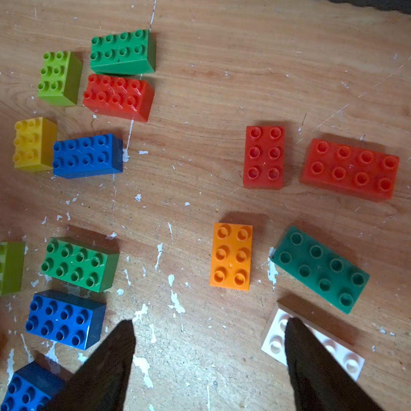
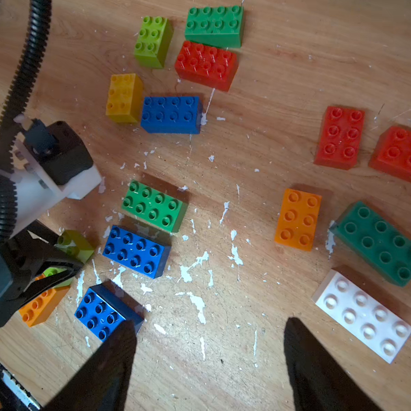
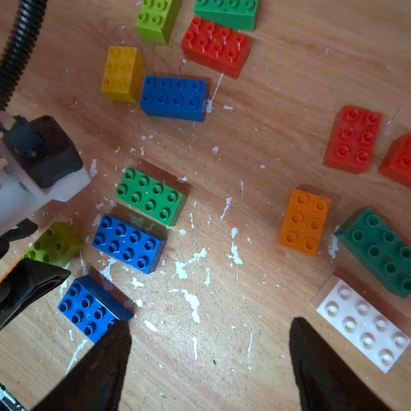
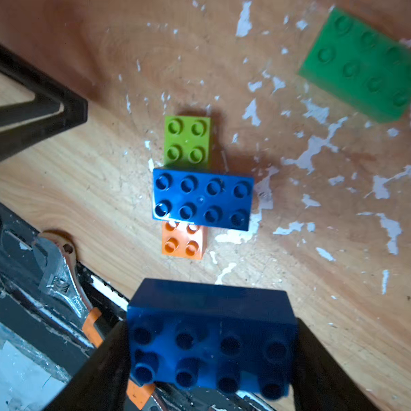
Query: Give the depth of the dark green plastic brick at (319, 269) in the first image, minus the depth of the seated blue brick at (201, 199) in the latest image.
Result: 2.9 centimeters
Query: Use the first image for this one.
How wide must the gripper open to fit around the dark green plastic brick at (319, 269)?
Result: 3.1 centimeters
